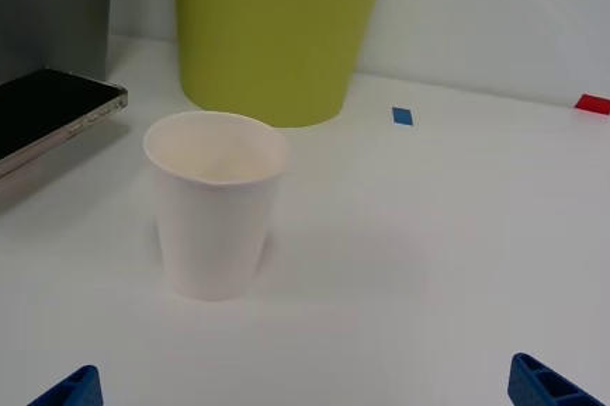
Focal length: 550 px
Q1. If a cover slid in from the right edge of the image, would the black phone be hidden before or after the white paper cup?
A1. after

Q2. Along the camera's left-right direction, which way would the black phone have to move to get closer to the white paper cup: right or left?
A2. right

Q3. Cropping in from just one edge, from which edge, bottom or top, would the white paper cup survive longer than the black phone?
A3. top

